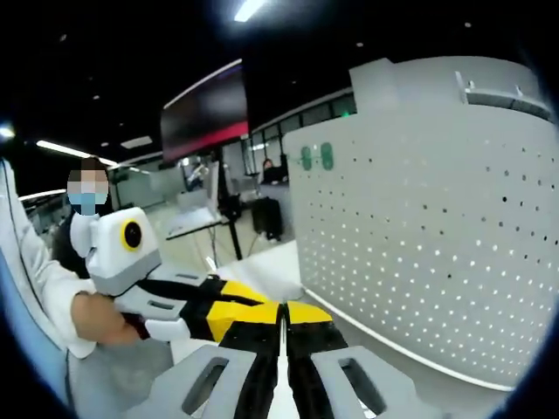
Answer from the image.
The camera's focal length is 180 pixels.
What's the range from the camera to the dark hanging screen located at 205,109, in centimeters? 62.5 centimeters
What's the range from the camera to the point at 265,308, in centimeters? 9.7 centimeters
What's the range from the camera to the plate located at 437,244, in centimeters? 15.7 centimeters
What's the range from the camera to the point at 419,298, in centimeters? 18.3 centimeters
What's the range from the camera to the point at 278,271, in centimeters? 53.7 centimeters
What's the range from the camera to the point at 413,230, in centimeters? 18.4 centimeters
